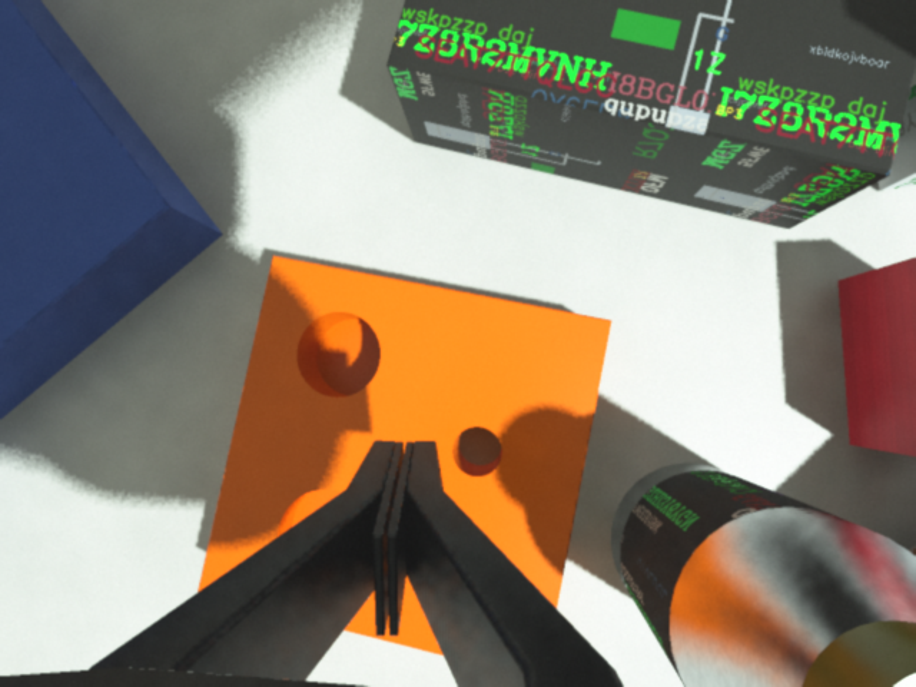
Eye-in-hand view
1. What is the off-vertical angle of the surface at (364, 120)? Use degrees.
90
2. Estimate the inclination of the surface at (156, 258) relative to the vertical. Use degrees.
0
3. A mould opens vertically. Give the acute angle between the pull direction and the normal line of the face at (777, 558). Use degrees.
60
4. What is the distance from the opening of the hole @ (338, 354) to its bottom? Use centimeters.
1.8
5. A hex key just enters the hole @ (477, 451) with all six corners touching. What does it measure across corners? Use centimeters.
1.5
